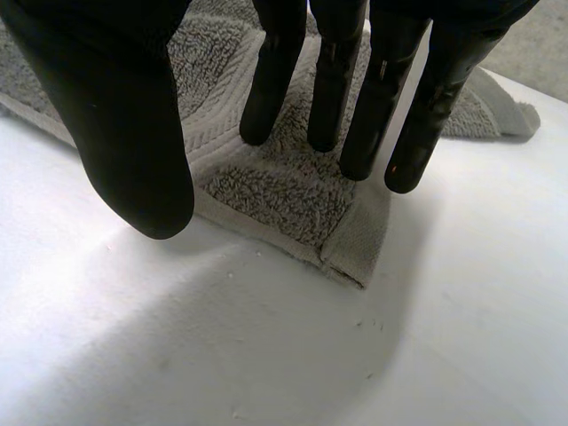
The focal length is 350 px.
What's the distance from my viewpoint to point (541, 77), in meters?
0.486 meters
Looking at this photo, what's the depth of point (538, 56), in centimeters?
47.9 centimeters
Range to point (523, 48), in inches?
19.1 inches
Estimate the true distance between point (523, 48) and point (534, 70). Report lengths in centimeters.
3.5 centimeters
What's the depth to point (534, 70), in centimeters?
48.7 centimeters
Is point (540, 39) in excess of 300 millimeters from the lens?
yes
